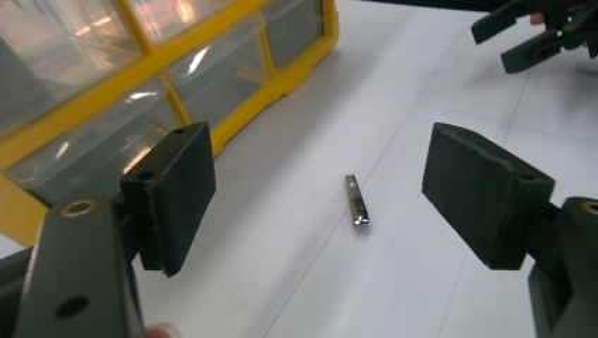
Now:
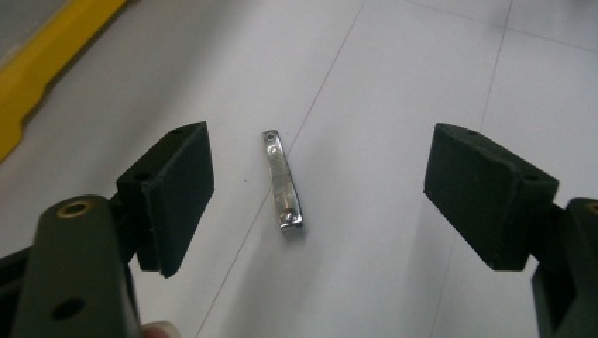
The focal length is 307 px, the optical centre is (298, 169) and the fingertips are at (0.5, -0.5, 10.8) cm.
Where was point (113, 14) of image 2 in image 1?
[258, 111]
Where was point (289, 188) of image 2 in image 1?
[361, 204]
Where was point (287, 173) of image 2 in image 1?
[359, 197]
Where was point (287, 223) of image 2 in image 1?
[358, 221]
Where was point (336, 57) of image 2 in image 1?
[393, 137]
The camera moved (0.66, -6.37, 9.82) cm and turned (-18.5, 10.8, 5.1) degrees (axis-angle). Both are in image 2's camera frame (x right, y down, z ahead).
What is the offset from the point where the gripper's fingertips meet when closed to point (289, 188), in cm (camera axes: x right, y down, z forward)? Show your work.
Match in image 1: (361, 204)
Lens distortion: small
Corrected for the turn = (361, 204) rotated by (18.5, -10.8, -5.1) degrees = (301, 101)
Parallax in y = 101 − 188 = -87 px
Pixels from centre = 101 − 169 = -68 px
Depth = (focal length × move down − pixels from centre × move ahead) ÷ parallax = (307 × (-6.37) − (-68) × 9.82) ÷ (-87) = (-1955.59 − (-667.76)) ÷ (-87) = -1287.83 ÷ (-87) = 14.8 cm
Right of the camera = (x − centre x) × depth ÷ focal length = (289 − 298) × 14.8 ÷ 307 = -0.4 cm
Down from the camera = (y − centre y) × depth ÷ focal length = (188 − 169) × 14.8 ÷ 307 = 0.9 cm
From the fingertips = (right, down, depth) − fingertips = (-0.4, 0.9, 14.8) − (0.5, -0.5, 10.8) = (-0.9, 1.4, 4.0) cm
Between the fingers? no
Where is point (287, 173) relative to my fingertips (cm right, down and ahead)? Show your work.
Match in image 1: (359, 197)
Lens distortion: small
Corrected for the turn = (359, 197) rotated by (18.5, -10.8, -5.1) degrees = (298, 94)
Parallax in y = 94 − 173 = -79 px
Pixels from centre = 94 − 169 = -75 px
Depth = (focal length × move down − pixels from centre × move ahead) ÷ parallax = (307 × (-6.37) − (-75) × 9.82) ÷ (-79) = (-1955.59 − (-736.5)) ÷ (-79) = -1219.09 ÷ (-79) = 15.4 cm
Right of the camera = (x − centre x) × depth ÷ focal length = (287 − 298) × 15.4 ÷ 307 = -0.6 cm
Down from the camera = (y − centre y) × depth ÷ focal length = (173 − 169) × 15.4 ÷ 307 = 0.2 cm
From the fingertips = (right, down, depth) − fingertips = (-0.6, 0.2, 15.4) − (0.5, -0.5, 10.8) = (-1.1, 0.7, 4.6) cm
Between the fingers? no
